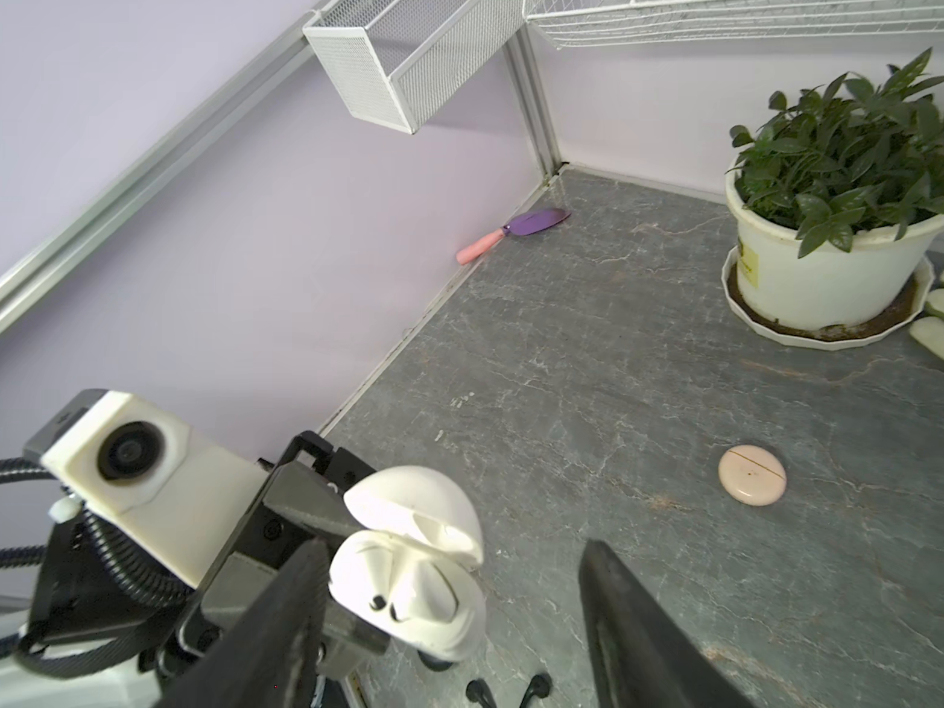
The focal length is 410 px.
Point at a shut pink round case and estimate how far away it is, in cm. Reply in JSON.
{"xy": [753, 474], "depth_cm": 36.1}
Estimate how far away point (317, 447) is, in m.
0.215
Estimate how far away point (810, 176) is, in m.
0.338
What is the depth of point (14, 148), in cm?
37.5
